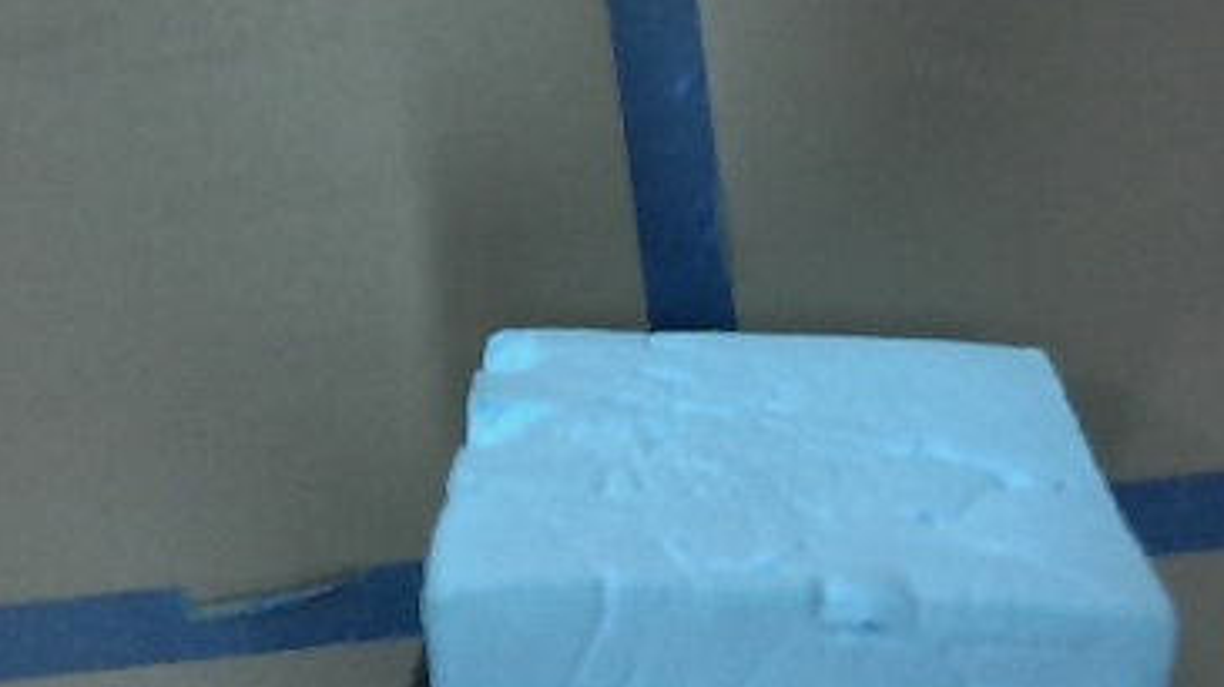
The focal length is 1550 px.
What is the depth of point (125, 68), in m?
0.173
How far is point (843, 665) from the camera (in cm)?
12.2
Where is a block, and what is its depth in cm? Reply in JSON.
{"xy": [796, 614], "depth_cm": 12.1}
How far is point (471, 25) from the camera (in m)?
0.171
